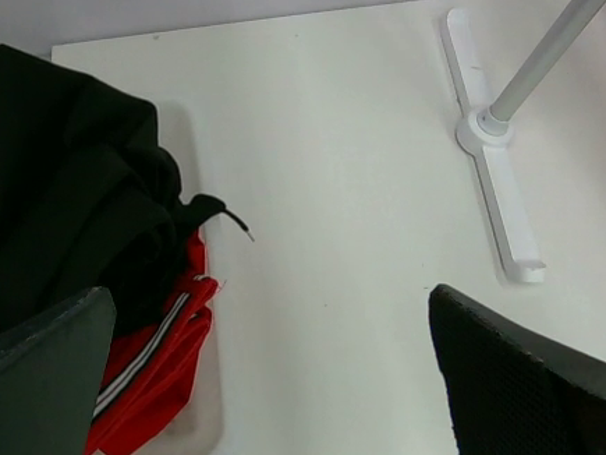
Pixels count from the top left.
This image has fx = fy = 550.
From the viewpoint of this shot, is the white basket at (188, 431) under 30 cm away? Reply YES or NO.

NO

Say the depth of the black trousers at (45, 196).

36 cm

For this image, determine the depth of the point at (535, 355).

10 cm

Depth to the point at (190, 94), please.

65 cm

